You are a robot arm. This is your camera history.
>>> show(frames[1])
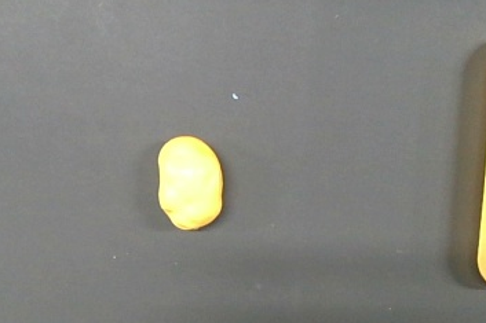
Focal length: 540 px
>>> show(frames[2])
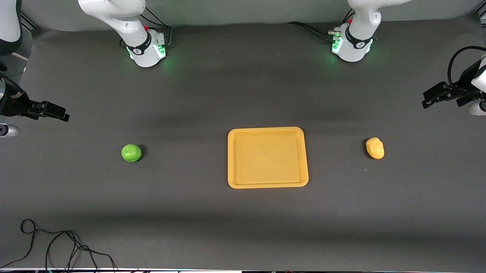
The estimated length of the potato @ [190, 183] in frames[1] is 9cm.
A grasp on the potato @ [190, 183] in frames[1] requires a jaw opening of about 6cm.
